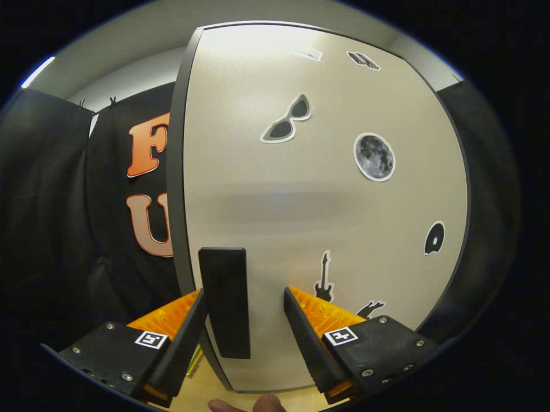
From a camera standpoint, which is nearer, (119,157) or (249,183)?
(249,183)

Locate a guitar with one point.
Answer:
(322,285)

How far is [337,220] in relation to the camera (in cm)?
14.7

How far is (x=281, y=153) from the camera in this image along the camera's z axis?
142 millimetres

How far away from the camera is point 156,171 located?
61.6 centimetres

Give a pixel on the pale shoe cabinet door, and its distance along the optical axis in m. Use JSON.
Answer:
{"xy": [309, 194], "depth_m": 0.144}

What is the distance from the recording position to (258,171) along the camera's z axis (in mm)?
140

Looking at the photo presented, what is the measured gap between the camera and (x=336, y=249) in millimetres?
147

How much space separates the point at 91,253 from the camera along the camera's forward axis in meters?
0.569

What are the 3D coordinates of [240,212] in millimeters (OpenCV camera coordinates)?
(-25, 6, 138)

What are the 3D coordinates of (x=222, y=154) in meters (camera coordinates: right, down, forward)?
(-0.040, -0.047, 0.137)

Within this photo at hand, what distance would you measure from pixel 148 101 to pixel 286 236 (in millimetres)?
996

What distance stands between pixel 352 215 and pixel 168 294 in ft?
2.632

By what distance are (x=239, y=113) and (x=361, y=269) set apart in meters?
0.188

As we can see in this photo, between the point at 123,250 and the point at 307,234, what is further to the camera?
the point at 123,250

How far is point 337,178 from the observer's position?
147 millimetres

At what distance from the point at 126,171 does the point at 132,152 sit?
101mm

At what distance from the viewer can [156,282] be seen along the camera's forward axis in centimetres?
61.3

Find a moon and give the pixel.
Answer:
(374, 157)
